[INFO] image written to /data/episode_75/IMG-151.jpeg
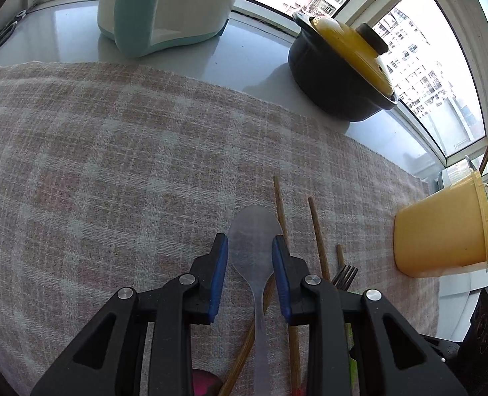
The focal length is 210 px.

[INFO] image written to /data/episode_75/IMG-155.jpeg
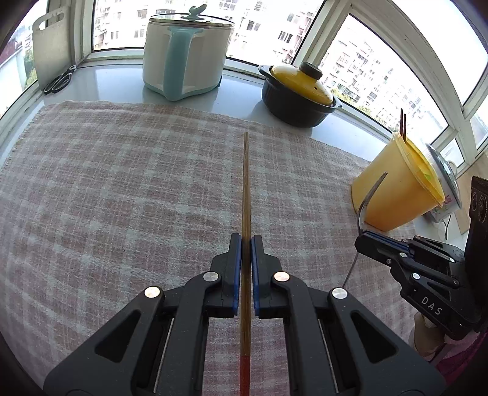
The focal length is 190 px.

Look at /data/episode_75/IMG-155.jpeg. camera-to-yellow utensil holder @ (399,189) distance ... 0.198 meters.
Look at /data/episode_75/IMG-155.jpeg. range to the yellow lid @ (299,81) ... 0.293 meters.
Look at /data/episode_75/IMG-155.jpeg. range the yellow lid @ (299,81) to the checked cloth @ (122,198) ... 0.336 meters.
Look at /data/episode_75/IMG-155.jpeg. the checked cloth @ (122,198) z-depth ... 0.180 meters.
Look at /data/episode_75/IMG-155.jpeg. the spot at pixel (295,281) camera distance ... 0.075 meters.
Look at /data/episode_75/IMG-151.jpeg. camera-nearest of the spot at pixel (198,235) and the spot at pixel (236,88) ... The spot at pixel (198,235).
